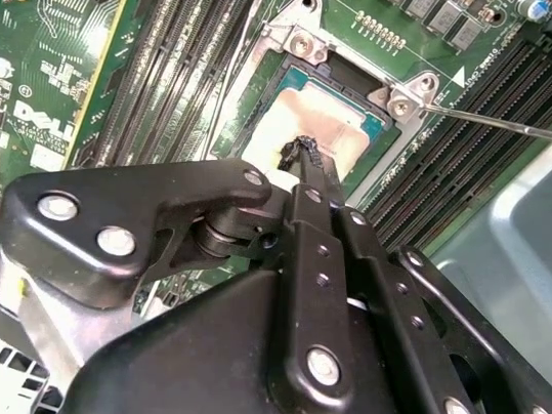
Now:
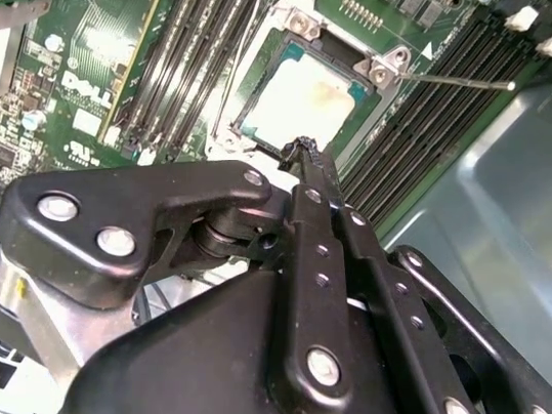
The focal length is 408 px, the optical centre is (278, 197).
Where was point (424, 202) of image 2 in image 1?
[450, 248]
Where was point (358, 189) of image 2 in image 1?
hidden
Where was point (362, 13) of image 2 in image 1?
[379, 32]
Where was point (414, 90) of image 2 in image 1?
[440, 125]
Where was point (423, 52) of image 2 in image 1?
[454, 79]
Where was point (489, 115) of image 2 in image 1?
[530, 152]
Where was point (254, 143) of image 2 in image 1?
hidden
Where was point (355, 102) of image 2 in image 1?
[370, 139]
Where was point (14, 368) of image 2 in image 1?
out of view
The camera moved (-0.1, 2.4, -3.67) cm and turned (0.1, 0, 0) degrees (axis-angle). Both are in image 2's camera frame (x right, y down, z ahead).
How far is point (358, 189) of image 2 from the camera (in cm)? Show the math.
In image 1: hidden, so can't triangulate
Depth by eye ≈ 23.5 cm
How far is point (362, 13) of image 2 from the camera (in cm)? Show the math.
In image 1: (379, 32)
Lens distortion: small
With the camera's turn undone = (379, 32) rotated by (-0.1, 0, 0) degrees = (379, 33)
Disparity in y = 33 - 13 = 20 px
Pixels from centre = 33 - 197 = -164 px
Depth = (focal length · move down - pixels from centre · move ahead) / disparity = (408 · 2.4 - (-164) · (-3.67)) / 20 = (979.2 - 601.88) / 20 = 377.32 / 20 = 18.9 cm
